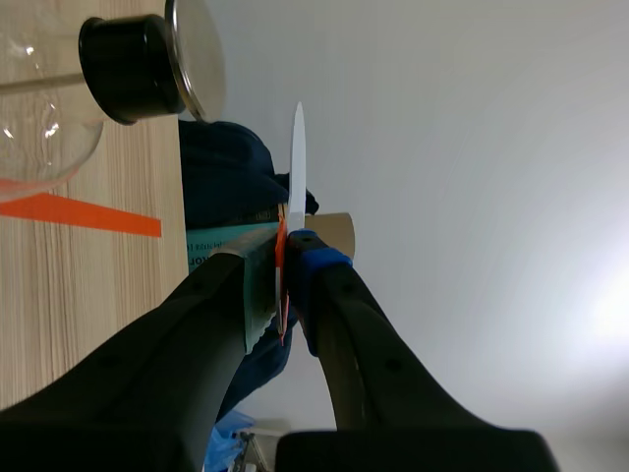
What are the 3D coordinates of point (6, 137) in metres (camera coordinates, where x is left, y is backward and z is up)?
(0.115, -0.139, 0.035)

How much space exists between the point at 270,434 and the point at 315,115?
1687 millimetres

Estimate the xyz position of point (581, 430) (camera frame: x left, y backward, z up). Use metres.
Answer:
(-1.379, -2.007, -1.040)

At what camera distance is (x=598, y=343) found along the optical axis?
149.6cm

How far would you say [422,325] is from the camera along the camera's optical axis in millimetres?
1418

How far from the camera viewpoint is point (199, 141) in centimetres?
57.2

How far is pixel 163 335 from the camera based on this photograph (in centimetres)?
7.0

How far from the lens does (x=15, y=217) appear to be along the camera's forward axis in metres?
0.232

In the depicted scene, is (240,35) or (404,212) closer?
(240,35)

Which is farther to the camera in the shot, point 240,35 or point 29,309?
point 240,35

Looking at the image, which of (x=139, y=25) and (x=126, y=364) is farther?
(x=139, y=25)

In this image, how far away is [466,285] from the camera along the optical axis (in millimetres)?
1274

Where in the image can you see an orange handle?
[281,281]

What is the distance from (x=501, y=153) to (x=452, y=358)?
0.930 meters

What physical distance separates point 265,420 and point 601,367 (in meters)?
1.536

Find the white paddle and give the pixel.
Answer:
(297, 166)

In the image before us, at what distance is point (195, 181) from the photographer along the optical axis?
0.519 m

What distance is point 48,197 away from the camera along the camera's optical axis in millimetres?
259

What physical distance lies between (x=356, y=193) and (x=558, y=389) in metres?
1.466
